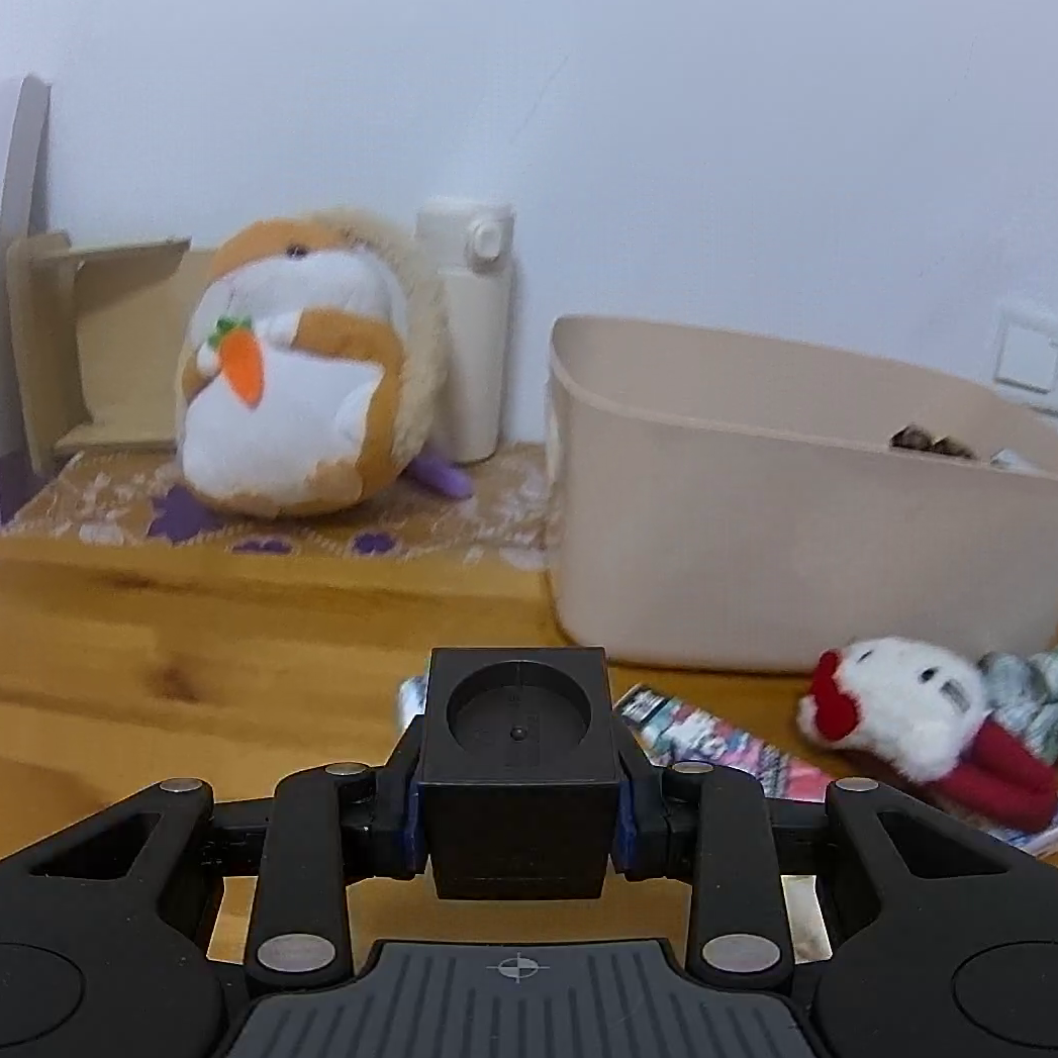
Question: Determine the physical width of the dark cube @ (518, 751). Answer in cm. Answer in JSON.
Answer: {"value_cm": 3.0}

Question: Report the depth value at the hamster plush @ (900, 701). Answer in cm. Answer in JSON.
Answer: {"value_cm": 24.6}

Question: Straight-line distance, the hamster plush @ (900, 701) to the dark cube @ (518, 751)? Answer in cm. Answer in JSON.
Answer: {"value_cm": 19.1}

